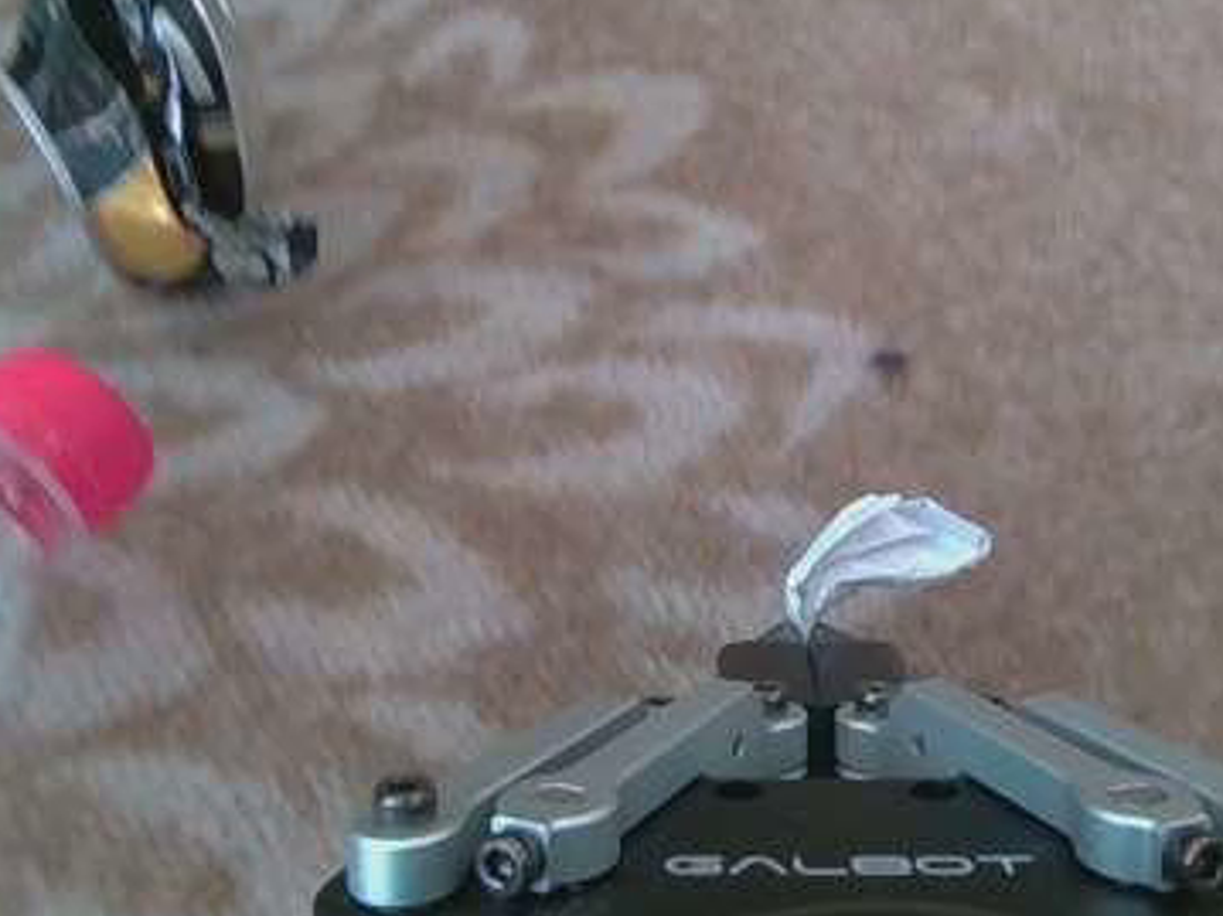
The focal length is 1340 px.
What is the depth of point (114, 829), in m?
0.20
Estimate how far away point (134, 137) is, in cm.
25.0
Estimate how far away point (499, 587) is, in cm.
24.3
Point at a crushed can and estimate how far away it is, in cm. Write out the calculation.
Location: (155, 137)
Edges: (44, 162), (231, 88)
Apparent size = √((231 − 44)² + (162 − 88)²) = 201 px
True size ≈ 3.6 cm
Depth = focal length × true size / apparent size = 1340 × 3.6 / 201 = 24.0 cm
